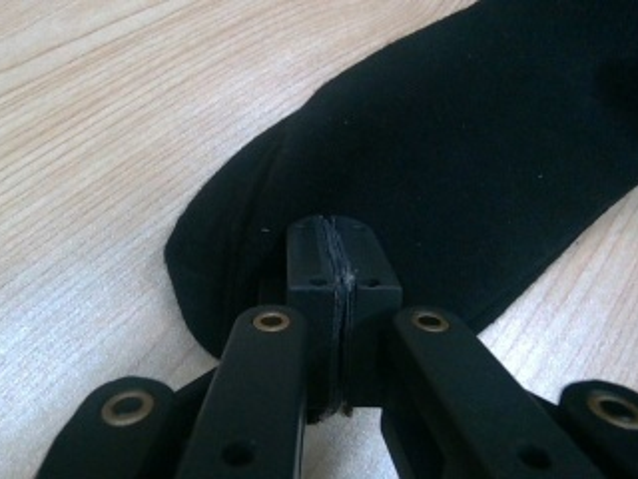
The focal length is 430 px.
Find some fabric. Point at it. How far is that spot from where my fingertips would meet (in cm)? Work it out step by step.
Where the fingertips would meet: at (322, 268), depth ≈ 11.4 cm
Fabric: at (473, 142), depth ≈ 12.6 cm
Ahead = object depth − fingertip depth = 12.6 − 11.4 = 1.2 cm
Right of the fingertips ≈ 4.5 cm
Down from the fingertips ≈ -3.6 cm
Distance = √(ahead² + right² + down²) = √(1.2² + 4.5² + (-3.6)²) = 5.9 cm
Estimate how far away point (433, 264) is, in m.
0.103
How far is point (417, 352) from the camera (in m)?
0.064
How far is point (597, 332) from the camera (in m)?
0.118
